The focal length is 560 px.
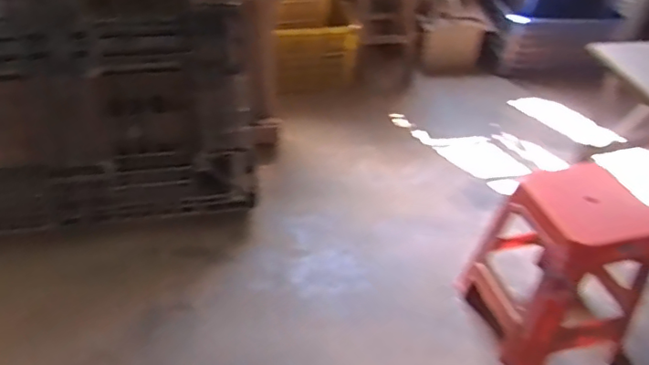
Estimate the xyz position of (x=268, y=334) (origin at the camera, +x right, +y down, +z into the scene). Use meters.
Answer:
(-0.148, 0.405, 1.493)

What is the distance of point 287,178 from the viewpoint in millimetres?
1946

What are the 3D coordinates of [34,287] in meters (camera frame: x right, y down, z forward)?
(-0.815, 0.296, 1.580)

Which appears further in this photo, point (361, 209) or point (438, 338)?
point (361, 209)

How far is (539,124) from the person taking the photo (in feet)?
8.559

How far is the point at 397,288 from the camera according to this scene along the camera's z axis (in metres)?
1.703

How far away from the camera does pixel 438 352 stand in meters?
1.531

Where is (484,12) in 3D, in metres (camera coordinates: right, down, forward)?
(0.720, -0.766, 2.552)

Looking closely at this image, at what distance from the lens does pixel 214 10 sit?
1772mm

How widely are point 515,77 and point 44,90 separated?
1.977 meters

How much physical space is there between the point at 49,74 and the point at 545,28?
196.2 cm

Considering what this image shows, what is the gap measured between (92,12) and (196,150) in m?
0.506

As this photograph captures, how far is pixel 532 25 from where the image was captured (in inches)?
98.24

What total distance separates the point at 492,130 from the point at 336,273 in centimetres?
114.7

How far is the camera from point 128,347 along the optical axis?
4.895 ft

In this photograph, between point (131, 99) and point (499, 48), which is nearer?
point (131, 99)

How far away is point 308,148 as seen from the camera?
2.090 m

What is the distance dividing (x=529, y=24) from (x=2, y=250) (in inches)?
87.20

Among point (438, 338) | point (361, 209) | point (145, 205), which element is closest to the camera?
point (438, 338)

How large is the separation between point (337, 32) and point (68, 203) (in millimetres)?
1224

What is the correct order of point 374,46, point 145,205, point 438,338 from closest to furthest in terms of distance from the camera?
point 438,338, point 145,205, point 374,46

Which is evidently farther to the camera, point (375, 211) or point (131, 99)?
point (375, 211)

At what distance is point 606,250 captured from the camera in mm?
1292
